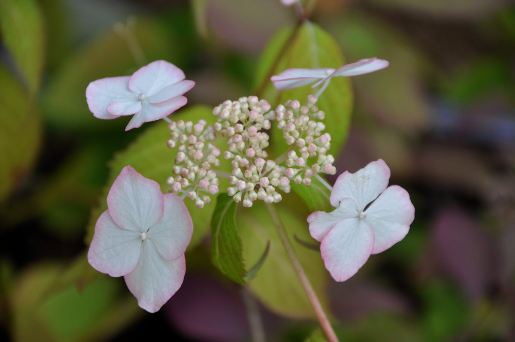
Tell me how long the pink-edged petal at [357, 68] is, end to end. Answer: It's about 2.1 centimeters long.
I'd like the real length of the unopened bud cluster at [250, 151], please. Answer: I make the unopened bud cluster at [250, 151] about 3.9 centimeters.
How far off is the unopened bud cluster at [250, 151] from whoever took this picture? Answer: The depth is 15.5 centimeters.
